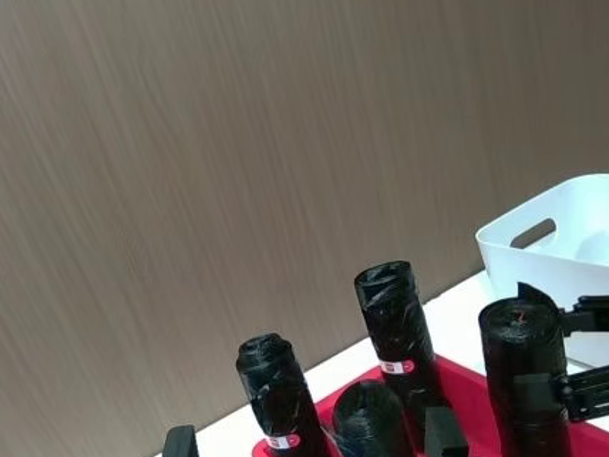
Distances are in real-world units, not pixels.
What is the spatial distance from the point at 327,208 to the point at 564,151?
0.384 metres

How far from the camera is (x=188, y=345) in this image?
57.5 cm

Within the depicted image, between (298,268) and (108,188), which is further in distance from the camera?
(298,268)

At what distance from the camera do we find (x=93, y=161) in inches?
19.87

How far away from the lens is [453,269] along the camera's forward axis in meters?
0.732

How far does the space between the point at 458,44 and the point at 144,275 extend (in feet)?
1.477

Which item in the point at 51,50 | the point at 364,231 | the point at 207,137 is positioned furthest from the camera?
the point at 364,231

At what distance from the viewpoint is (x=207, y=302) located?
0.578 m

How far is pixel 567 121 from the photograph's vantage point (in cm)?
78.6

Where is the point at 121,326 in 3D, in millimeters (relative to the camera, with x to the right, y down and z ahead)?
(-179, 96, 539)

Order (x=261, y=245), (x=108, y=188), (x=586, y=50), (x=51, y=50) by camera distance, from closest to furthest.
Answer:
(x=51, y=50) → (x=108, y=188) → (x=261, y=245) → (x=586, y=50)

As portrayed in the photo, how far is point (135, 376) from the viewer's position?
0.554m

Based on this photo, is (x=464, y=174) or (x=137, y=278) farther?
(x=464, y=174)

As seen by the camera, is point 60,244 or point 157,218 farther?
point 157,218

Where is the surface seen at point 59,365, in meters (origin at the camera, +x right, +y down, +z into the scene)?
(-0.232, 0.129, 0.516)

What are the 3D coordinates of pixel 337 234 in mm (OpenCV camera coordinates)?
(37, 7, 640)

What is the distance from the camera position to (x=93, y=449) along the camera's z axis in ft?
1.784

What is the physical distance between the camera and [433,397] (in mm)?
449

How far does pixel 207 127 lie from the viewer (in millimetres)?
550

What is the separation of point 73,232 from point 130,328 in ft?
0.357

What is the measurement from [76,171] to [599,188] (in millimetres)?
554

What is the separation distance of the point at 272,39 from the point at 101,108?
0.183 meters

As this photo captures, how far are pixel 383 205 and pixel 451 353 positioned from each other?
0.607 ft
